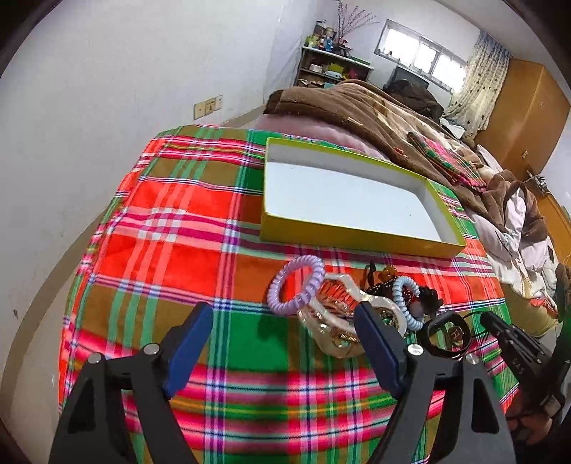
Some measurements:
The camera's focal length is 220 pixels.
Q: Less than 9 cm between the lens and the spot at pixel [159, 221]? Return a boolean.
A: False
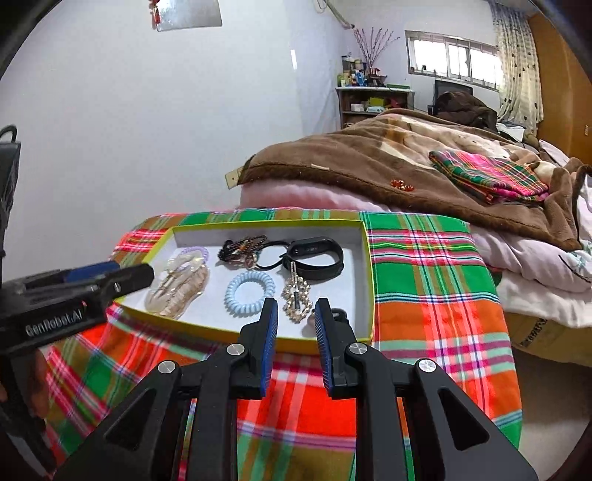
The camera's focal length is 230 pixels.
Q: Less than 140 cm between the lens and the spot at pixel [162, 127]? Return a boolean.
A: True
